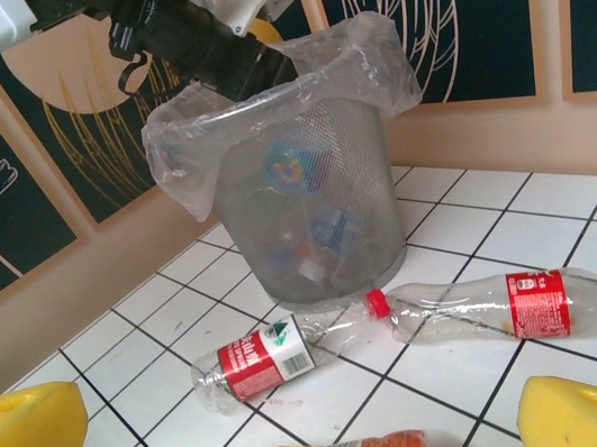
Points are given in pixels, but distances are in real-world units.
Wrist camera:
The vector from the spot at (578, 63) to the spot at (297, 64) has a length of 34.4 cm.
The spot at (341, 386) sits 45.5 cm from the camera.
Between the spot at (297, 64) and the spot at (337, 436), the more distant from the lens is the spot at (297, 64).
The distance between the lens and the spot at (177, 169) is 44.6 cm.
